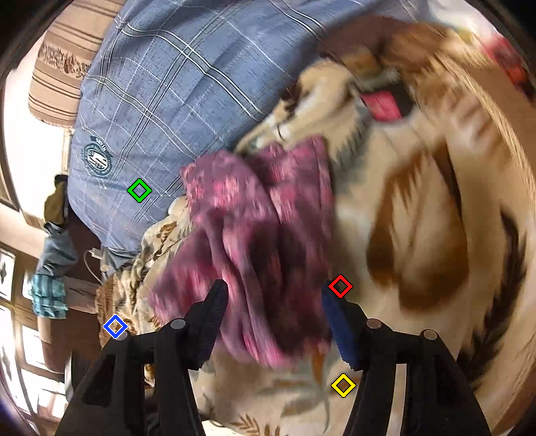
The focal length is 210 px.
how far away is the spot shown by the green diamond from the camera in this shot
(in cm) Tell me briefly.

Somewhere near 43.6 cm.

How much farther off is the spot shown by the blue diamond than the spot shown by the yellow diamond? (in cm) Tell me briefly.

40.3 cm, approximately.

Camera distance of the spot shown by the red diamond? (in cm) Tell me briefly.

The camera is 15.9 cm from the spot shown by the red diamond.

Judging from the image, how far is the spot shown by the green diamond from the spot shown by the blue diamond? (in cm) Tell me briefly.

That's roughly 52.8 cm.

